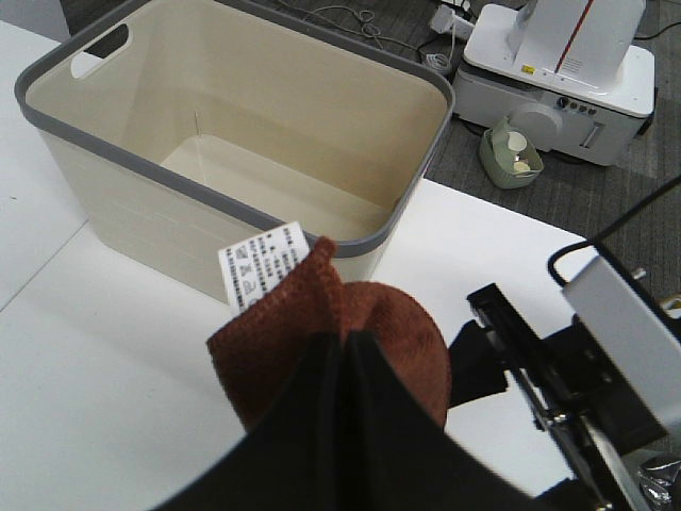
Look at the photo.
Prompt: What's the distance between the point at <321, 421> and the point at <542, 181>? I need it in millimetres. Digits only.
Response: 1896

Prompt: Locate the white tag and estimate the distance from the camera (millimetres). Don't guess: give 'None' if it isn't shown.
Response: <264, 264>, 138 millimeters

